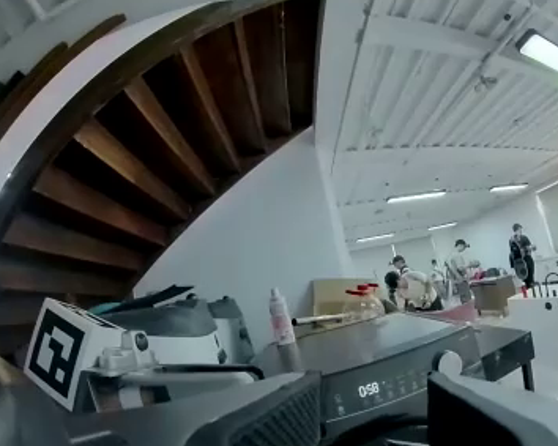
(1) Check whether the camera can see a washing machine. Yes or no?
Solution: No.
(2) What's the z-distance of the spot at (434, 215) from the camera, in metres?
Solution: 4.29
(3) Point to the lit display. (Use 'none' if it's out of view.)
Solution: (369, 391)
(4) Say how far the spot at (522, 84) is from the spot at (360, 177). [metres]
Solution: 2.44
